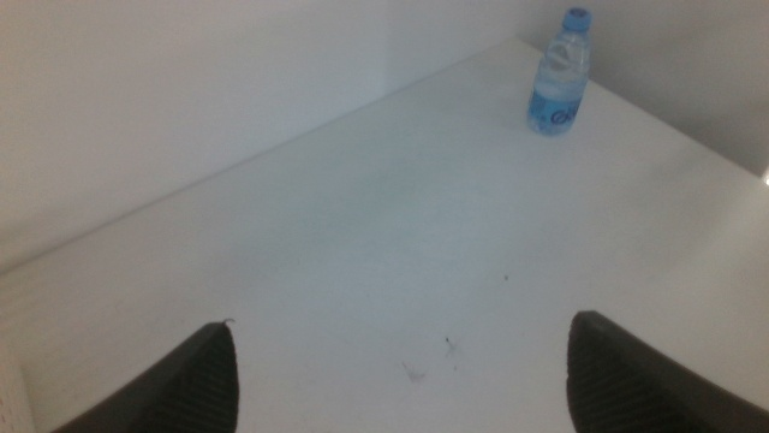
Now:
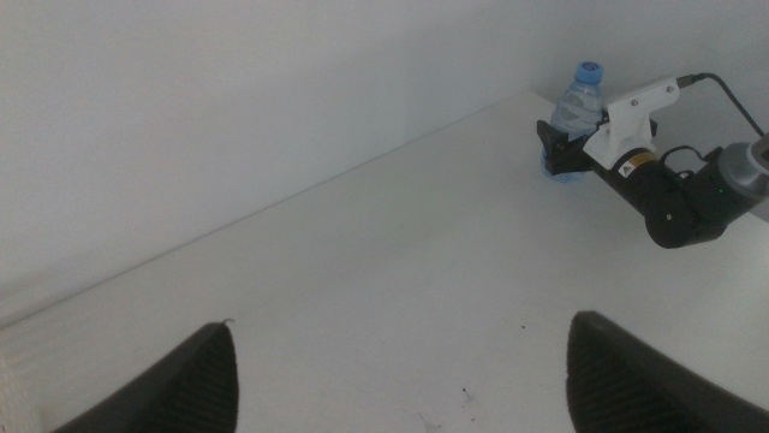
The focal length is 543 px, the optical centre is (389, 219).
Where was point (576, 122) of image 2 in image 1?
[563, 72]
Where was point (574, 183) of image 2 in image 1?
[561, 136]
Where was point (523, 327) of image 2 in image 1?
[505, 278]
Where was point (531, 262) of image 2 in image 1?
[515, 214]
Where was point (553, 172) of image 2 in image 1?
[539, 125]
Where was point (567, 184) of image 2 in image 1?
[552, 135]
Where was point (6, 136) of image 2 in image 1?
out of view
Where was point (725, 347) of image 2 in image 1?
[703, 295]
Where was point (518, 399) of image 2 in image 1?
[500, 348]
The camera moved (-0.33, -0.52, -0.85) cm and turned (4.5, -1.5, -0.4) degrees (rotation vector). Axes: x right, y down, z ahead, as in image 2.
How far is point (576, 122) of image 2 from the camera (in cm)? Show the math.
Same point in image 1: (563, 72)
Lens distortion: small
Corrected for the turn = (563, 72) rotated by (-4.5, 1.5, 0.4) degrees = (576, 117)
Parallax in y = 117 - 122 = -5 px, too small to triangulate
Depth ≈ 68.3 cm
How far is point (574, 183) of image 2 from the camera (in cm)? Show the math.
Same point in image 1: (561, 136)
Lens distortion: small
Corrected for the turn = (561, 136) rotated by (-4.5, 1.5, 0.4) degrees = (576, 180)
Parallax in y = 180 - 183 = -3 px, too small to triangulate
Depth ≈ 74.8 cm
